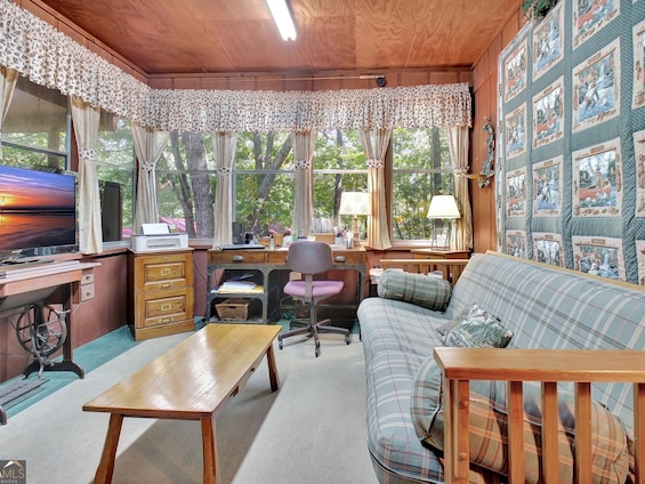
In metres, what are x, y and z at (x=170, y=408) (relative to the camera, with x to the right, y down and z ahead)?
(-0.54, 0.59, 1.34)

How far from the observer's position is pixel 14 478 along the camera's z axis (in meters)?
1.56

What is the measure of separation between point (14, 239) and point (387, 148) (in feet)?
10.8

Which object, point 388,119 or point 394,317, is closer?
point 394,317

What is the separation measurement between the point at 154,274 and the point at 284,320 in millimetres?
1439

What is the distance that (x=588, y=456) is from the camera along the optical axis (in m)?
0.85

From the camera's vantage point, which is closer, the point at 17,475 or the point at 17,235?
the point at 17,475

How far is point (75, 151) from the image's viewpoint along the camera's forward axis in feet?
10.5

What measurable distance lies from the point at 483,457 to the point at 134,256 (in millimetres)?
3278

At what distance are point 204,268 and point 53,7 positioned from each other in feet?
8.52

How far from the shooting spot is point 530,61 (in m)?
2.44

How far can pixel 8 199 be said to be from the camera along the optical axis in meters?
2.21

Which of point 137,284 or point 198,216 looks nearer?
point 137,284

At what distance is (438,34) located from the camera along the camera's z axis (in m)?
3.30

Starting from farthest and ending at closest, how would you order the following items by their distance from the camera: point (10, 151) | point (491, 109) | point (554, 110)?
point (491, 109) → point (10, 151) → point (554, 110)

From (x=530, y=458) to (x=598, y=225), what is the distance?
4.28 ft

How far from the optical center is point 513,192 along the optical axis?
8.99 feet

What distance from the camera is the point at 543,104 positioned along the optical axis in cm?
224

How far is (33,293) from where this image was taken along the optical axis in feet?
7.93

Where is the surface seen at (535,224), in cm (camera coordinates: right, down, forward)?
(133, -11, 237)

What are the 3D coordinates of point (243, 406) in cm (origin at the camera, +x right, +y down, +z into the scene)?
(-45, 95, 216)

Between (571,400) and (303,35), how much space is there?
3.35 metres

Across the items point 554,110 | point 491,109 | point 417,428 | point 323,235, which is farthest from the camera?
point 323,235
